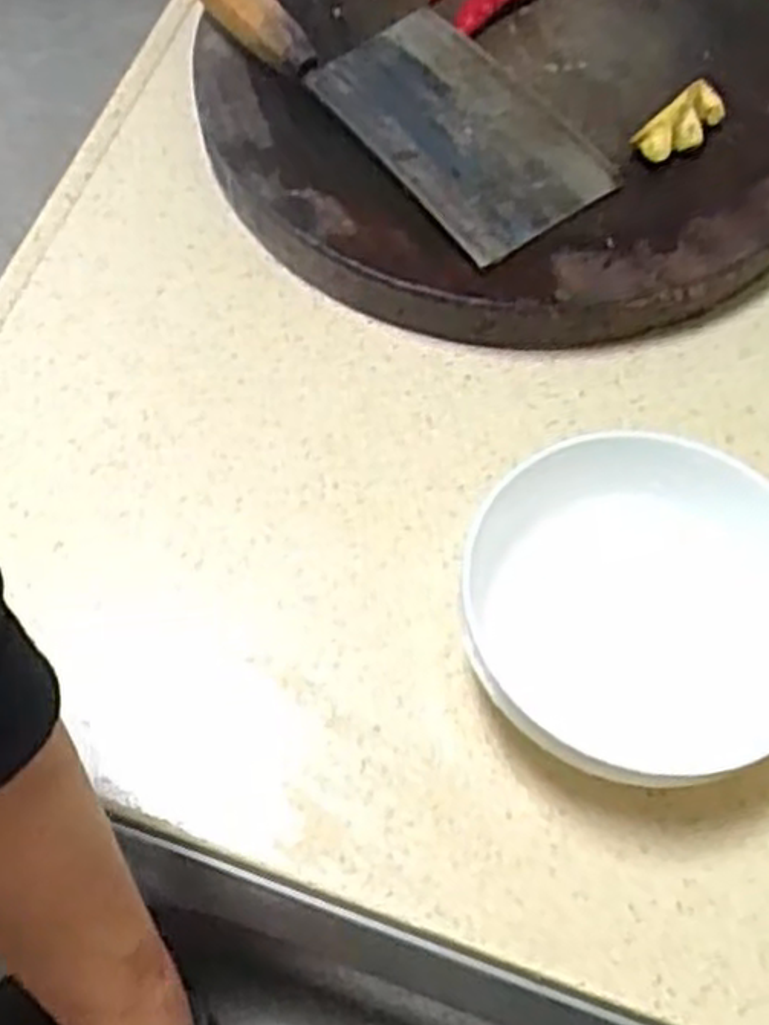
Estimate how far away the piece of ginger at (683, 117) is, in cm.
57.0
